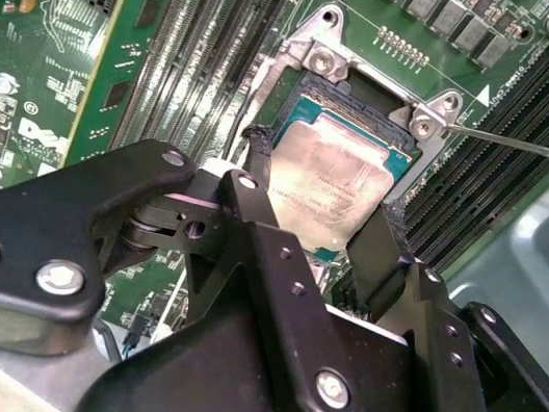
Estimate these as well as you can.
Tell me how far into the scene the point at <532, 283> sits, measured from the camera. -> About 6 inches
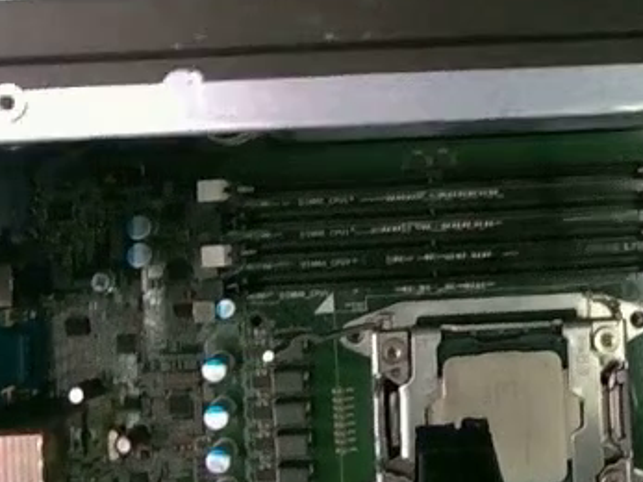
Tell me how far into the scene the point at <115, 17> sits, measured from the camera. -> About 4 inches
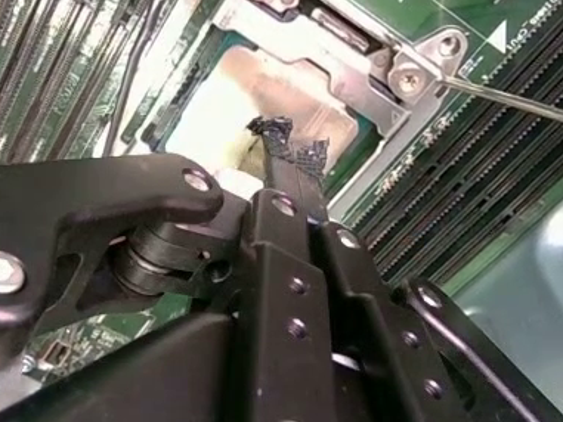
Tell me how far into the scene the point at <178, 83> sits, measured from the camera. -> About 6 inches
